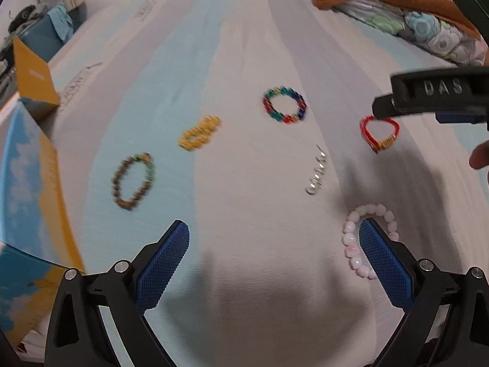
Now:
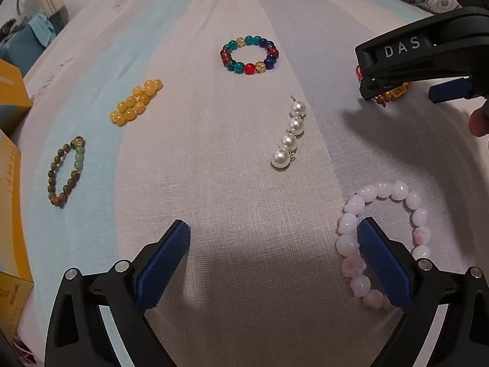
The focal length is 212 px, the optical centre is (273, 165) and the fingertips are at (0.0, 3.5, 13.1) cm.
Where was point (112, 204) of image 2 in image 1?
[191, 211]
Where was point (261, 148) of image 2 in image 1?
[299, 179]
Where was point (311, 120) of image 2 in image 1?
[329, 162]
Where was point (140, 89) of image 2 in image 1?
[204, 123]
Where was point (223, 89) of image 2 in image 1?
[270, 133]
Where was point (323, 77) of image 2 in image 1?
[338, 130]
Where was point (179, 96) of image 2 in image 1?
[237, 134]
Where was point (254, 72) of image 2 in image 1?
[290, 121]
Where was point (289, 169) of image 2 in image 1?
[317, 194]
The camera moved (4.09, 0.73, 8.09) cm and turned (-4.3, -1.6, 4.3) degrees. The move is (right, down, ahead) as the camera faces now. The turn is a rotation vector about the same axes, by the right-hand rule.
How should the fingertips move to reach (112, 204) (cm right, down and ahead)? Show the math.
Same point in image 1: (191, 211)
Lens distortion: too large to triangulate
Depth by eye ≈ 11.4 cm
Right of the camera ≈ -11.2 cm
Down from the camera ≈ 2.7 cm
Offset = (right, down, depth) - fingertips = (-11.2, 2.7, 11.4) - (0.0, 3.5, 13.1) = (-11.2, -0.8, -1.7) cm
Would closing now pinch that exact spot? no
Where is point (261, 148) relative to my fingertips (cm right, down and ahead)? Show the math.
Same point in image 1: (299, 179)
Lens distortion: small
With the camera's turn undone = (299, 179) rotated by (4.3, 1.6, -4.3) degrees = (305, 161)
Parallax in x = 305 - 261 = 44 px
Pixels from centre = 305 - 273 = 32 px
Depth = (focal length · move right - pixels from centre · move ahead) / parallax = (212 · 4.09 - 32 · 8.09) / 44 = (867.08 - 258.88) / 44 = 608.2 / 44 = 13.8 cm
Right of the camera = (x - centre x) · depth / focal length = (261 - 273) · 13.8 / 212 = -0.8 cm
Down from the camera = (y - centre y) · depth / focal length = (148 - 165) · 13.8 / 212 = -1.1 cm
Offset = (right, down, depth) - fingertips = (-0.8, -1.1, 13.8) - (0.0, 3.5, 13.1) = (-0.8, -4.6, 0.7) cm
Would closing now pinch that exact spot? no
